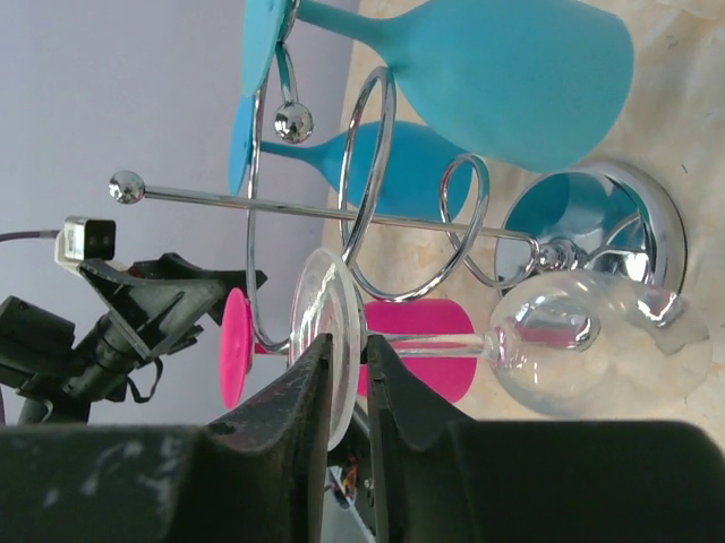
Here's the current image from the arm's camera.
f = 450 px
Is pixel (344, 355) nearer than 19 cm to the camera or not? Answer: Yep.
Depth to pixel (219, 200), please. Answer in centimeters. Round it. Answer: 20 cm.
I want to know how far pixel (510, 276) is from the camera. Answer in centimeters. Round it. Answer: 38 cm.
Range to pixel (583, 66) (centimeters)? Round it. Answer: 19 cm.
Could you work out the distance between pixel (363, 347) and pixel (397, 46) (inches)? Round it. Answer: 5 in.
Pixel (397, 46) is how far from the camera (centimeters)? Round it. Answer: 19 cm.
